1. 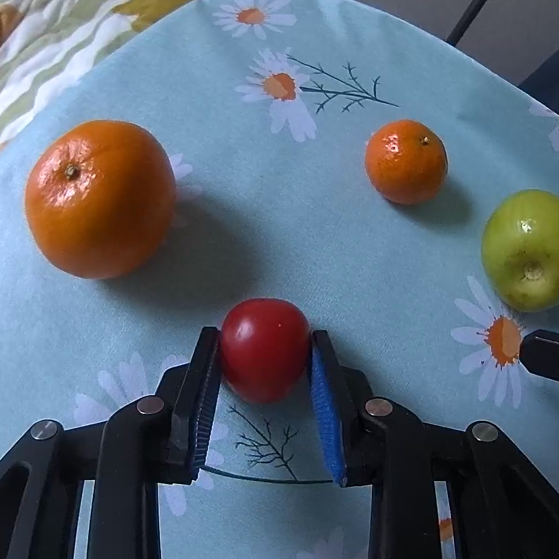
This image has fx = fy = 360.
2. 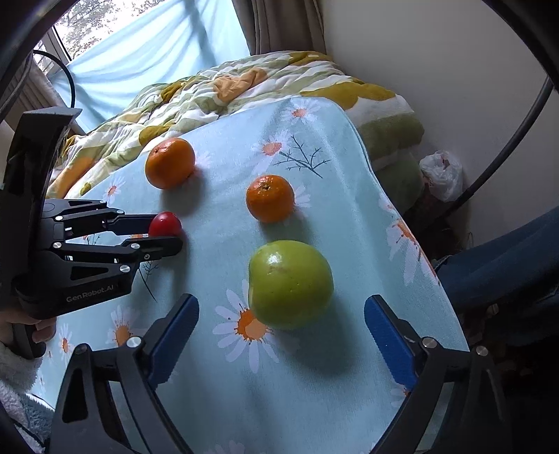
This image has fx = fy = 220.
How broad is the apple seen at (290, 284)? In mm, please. 46 mm.
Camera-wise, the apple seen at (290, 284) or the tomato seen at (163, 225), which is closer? The apple.
